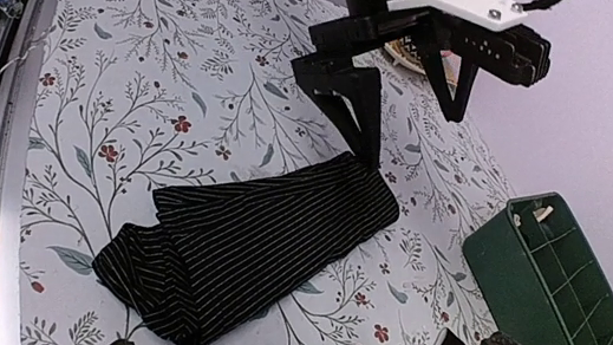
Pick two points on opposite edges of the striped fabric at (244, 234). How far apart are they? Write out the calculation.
True size ≈ 10.2 cm
Endpoints: (212, 185), (285, 295)
Apparent size = √((285 − 212)² + (295 − 185)²) = 132 px
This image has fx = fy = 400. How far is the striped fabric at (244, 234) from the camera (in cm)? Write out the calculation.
Depth = focal length × true size / apparent size = 400 × 10.2 / 132 = 30.9 cm
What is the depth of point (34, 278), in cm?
20.6
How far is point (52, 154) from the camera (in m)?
0.262
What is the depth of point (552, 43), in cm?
59.7
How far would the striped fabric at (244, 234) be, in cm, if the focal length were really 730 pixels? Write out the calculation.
Depth = focal length × true size / apparent size = 730 × 10.2 / 132 = 56.4 cm
